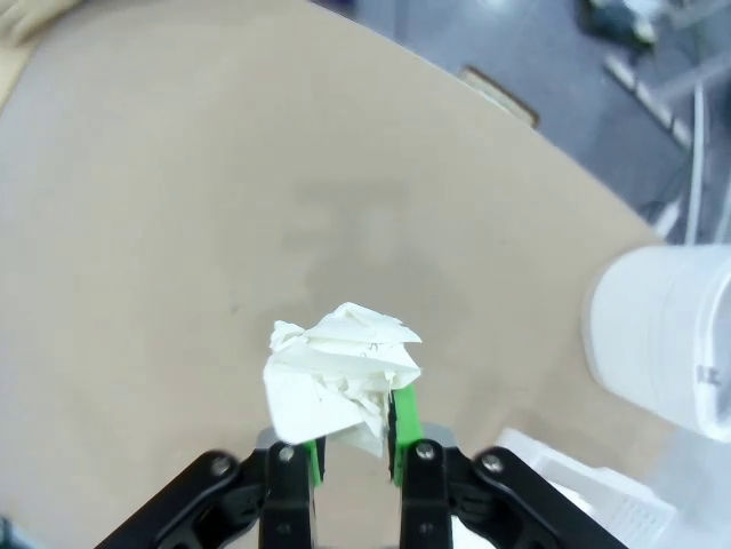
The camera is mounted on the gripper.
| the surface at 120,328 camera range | 29 cm. |
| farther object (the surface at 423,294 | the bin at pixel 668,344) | The surface at 423,294. |
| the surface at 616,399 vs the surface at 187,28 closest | The surface at 187,28. |
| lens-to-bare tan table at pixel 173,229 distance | 29 cm. |
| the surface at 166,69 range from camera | 28 cm. |
